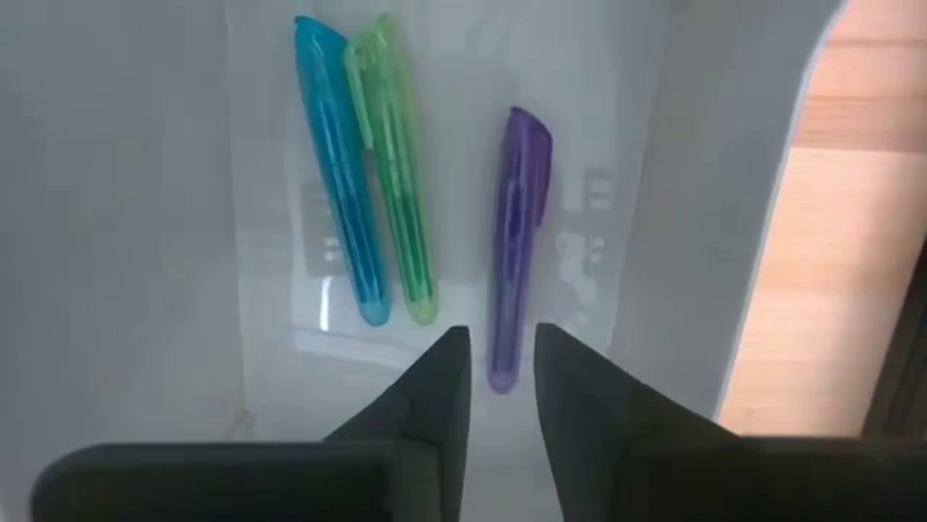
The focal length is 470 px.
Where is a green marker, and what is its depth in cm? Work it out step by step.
Location: (374, 57)
Edges: (369, 29), (428, 323)
Size in the image = √((428 − 369)² + (323 − 29)²) = 300 px
Actual size ≈ 9.1 cm
Distance = focal length × actual size ÷ size in the image = 470 × 9.1 ÷ 300 = 14.3 cm
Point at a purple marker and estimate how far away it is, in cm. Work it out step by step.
Location: (519, 196)
Edges: (504, 392), (530, 114)
Size in the image = √((530 − 504)² + (392 − 114)²) = 279 px
Actual size ≈ 9.3 cm
Distance = focal length × actual size ÷ size in the image = 470 × 9.3 ÷ 279 = 15.7 cm
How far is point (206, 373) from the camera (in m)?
0.14
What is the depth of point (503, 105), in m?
0.14
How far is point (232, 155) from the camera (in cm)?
14.2
